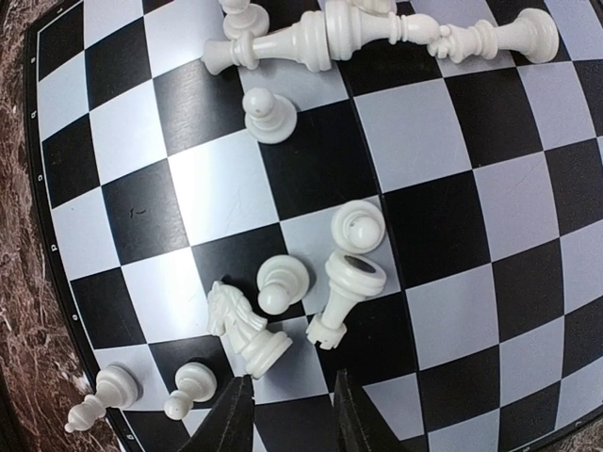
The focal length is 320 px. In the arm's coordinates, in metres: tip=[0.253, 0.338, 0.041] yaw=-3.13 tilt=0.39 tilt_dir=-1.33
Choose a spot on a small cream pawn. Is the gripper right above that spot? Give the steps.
Small cream pawn: at (246, 16)
Where the gripper would land: (296, 374)
Gap right in the image: about -0.015 m
Gap up in the image: about 0.119 m
Image right, in the arm's axes = (cos(yaw), sin(yaw)) = (cos(-3.13), sin(-3.13)) = (-1.000, -0.012)
Image up, in the arm's axes = (-sin(yaw), cos(yaw)) = (0.012, -1.000)
Move = gap right * image right + gap up * image up = -0.015 * (-1.000, -0.012) + 0.119 * (0.012, -1.000) = (0.016, -0.119) m
Target = tip + move = (0.253, 0.338) + (0.016, -0.119) = (0.269, 0.219) m
Length of the move = sqrt(0.016^2 + (-0.119)^2) = 0.120 m
Lined up (within 0.02 m)? 0.120 >= 0.02, so no
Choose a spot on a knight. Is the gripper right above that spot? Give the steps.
Knight: at (233, 319)
Where the gripper would land: (296, 374)
Gap right in the image: about -0.019 m
Gap up in the image: about 0.023 m
Image right, in the arm's axes = (cos(yaw), sin(yaw)) = (cos(-3.13), sin(-3.13)) = (-1.000, -0.012)
Image up, in the arm's axes = (-sin(yaw), cos(yaw)) = (0.012, -1.000)
Move = gap right * image right + gap up * image up = -0.019 * (-1.000, -0.012) + 0.023 * (0.012, -1.000) = (0.019, -0.023) m
Target = tip + move = (0.253, 0.338) + (0.019, -0.023) = (0.272, 0.315) m
Length of the move = sqrt(0.019^2 + (-0.023)^2) = 0.030 m
Lined up (within 0.02 m)? 0.030 >= 0.02, so no
